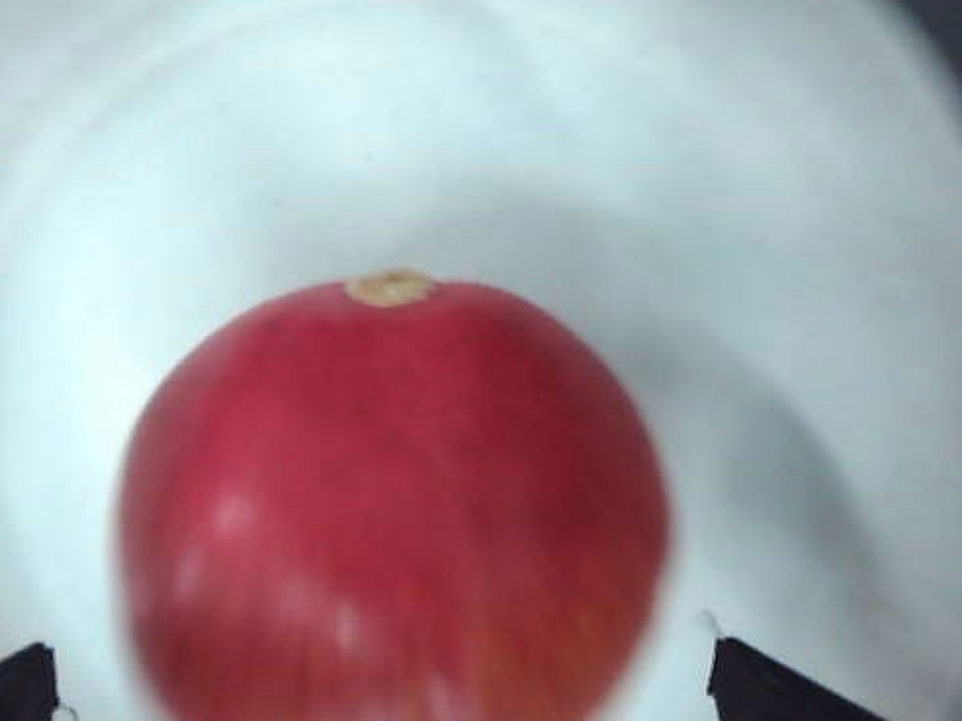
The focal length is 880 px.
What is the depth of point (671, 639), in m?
0.164
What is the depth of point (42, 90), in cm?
14.5
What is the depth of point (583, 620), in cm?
10.5
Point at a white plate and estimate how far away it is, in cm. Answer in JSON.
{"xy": [837, 305], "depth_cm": 14.5}
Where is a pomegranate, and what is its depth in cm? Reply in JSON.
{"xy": [399, 540], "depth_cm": 9.7}
